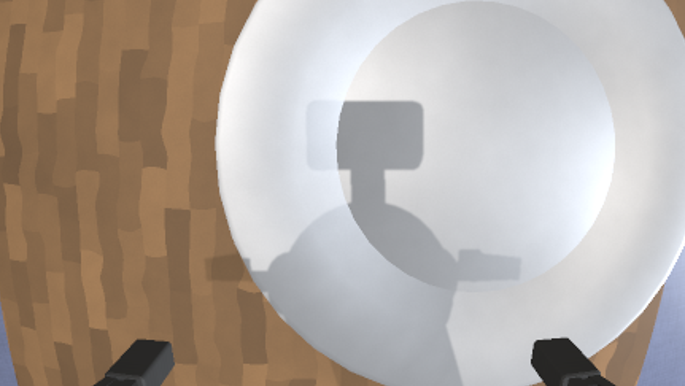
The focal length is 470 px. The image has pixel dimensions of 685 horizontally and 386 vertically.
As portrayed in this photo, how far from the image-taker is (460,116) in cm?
21.8

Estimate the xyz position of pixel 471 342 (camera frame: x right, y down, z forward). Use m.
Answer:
(0.066, 0.077, 0.228)

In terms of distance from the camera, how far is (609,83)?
213 mm

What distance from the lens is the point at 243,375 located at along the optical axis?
24.5 cm

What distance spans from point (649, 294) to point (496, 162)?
11.6cm

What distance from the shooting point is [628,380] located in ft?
0.808

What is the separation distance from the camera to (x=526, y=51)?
0.697 feet

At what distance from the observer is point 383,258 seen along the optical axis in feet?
0.752

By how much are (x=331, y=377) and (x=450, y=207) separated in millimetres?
112

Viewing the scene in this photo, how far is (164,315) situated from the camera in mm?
240

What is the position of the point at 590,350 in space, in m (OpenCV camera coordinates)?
(0.134, 0.085, 0.221)

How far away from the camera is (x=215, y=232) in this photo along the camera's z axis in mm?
232

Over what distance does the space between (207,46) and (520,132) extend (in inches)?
6.26

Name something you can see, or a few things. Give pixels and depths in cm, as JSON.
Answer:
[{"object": "plate", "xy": [460, 145], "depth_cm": 22.0}]

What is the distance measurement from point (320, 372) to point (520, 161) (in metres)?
0.153
